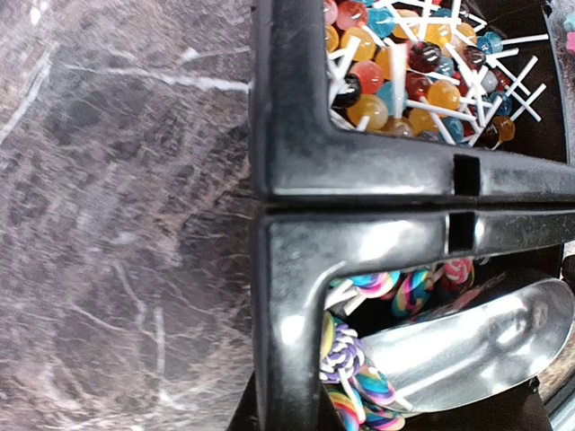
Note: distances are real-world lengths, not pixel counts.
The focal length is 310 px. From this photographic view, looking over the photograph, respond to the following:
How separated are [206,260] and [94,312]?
0.077m

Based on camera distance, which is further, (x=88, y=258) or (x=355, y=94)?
(x=88, y=258)

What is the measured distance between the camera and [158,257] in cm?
14.5

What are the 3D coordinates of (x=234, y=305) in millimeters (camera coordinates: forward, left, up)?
(148, 22, -44)

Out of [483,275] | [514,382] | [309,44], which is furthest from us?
[483,275]

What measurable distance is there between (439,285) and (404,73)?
96mm

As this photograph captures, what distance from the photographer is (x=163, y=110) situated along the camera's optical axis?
0.451 ft

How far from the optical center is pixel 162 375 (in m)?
0.153

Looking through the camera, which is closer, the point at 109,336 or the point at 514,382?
the point at 514,382

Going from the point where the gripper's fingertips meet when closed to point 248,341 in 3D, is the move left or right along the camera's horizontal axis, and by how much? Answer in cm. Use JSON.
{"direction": "left", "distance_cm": 1.9}

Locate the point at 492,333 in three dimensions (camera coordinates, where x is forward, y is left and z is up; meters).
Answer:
(0.108, -0.095, -0.052)

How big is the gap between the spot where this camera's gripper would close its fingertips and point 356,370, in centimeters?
3.1

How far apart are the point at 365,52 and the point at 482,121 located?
68 mm

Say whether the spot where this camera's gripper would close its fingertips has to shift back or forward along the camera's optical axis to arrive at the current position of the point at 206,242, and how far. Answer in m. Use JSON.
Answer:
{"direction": "forward", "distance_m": 0.052}

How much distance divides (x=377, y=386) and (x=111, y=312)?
0.457ft

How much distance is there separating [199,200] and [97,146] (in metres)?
0.064

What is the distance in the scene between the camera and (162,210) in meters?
0.143

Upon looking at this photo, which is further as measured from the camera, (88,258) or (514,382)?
(88,258)

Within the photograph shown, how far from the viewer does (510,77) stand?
0.129 meters

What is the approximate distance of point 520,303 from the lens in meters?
0.107

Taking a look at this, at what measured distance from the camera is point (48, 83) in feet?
0.436

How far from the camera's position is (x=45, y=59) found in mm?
131

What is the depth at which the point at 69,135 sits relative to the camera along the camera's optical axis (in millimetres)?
137

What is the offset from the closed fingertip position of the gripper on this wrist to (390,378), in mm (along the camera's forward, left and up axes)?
(19, -44, -14)

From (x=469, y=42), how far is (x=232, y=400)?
0.236 meters

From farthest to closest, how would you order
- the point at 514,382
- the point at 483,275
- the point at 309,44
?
the point at 483,275 → the point at 514,382 → the point at 309,44

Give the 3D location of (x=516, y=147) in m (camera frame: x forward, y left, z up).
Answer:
(0.135, -0.133, 0.039)
